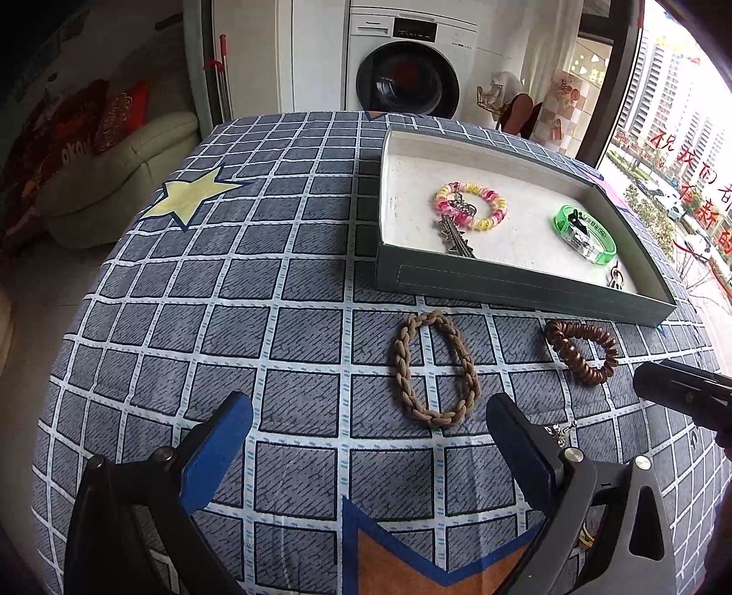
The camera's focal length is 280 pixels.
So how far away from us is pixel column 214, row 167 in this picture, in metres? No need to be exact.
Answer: 0.27 metres or so.
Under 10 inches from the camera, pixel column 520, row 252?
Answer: Yep.
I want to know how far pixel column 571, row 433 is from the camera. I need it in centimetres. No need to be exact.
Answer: Depth: 12 centimetres.
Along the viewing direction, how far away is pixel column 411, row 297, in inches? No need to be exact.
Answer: I'd say 7 inches.
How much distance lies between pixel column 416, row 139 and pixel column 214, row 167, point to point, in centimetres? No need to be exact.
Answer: Around 24 centimetres.
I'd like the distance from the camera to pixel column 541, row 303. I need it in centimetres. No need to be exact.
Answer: I'd say 16 centimetres.
